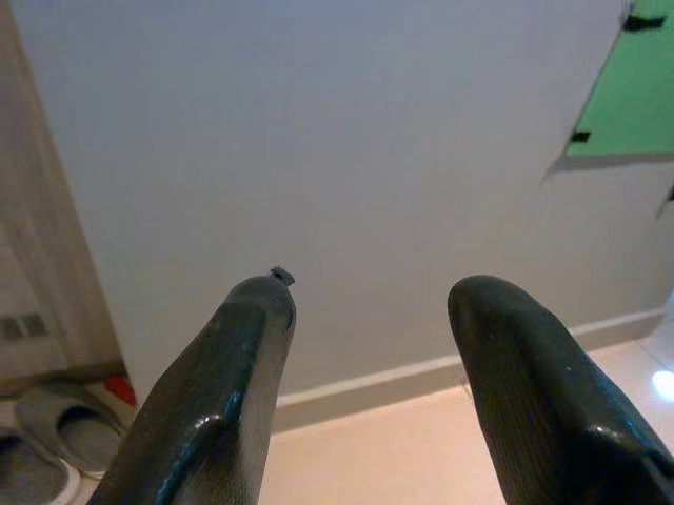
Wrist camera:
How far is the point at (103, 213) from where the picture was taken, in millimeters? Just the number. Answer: 487
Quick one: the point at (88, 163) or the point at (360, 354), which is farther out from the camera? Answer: point at (360, 354)
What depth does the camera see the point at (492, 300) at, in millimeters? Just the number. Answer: 85
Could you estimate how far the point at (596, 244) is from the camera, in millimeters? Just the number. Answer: 874
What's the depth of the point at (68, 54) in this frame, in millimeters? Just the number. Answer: 379
